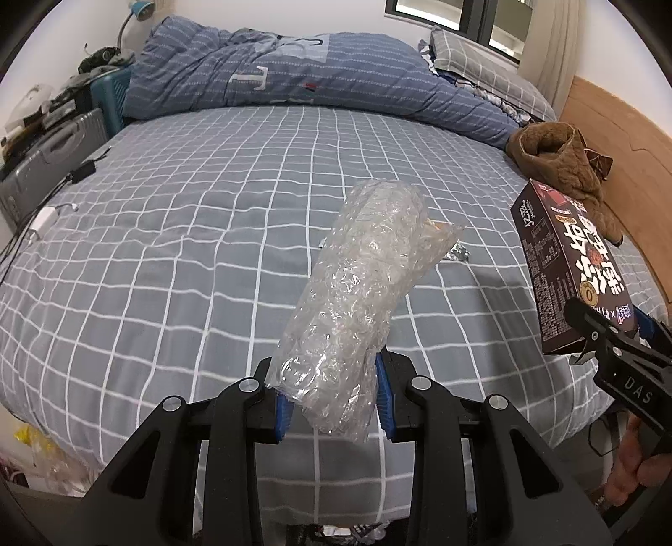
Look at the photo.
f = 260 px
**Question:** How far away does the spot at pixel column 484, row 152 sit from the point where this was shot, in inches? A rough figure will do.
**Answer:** 27in

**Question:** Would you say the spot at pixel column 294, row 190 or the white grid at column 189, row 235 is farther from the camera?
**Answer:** the spot at pixel column 294, row 190

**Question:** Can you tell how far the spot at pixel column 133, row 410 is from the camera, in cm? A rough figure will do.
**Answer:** 14cm

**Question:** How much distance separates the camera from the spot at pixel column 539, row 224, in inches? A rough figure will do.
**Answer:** 6in

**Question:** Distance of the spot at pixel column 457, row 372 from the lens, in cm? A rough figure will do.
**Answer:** 20cm

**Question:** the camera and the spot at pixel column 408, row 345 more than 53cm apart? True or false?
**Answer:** false

